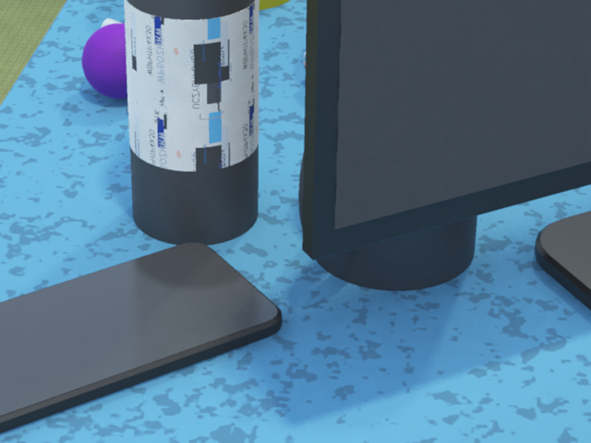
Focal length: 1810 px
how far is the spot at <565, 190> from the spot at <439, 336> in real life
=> Taking depth into account, the spot at <439, 336> and the spot at <565, 190> are 10.2 cm apart.
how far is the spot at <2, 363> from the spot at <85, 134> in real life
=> Taking depth into account, the spot at <85, 134> and the spot at <2, 363> are 21.4 cm apart.
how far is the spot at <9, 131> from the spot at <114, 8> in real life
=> Taking depth into account, the spot at <114, 8> and the spot at <9, 131> are 15.7 cm apart.
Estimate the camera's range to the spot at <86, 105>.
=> The distance between the lens and the spot at <86, 105> is 95.9 cm.
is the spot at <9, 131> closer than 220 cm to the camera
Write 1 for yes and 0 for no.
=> 1
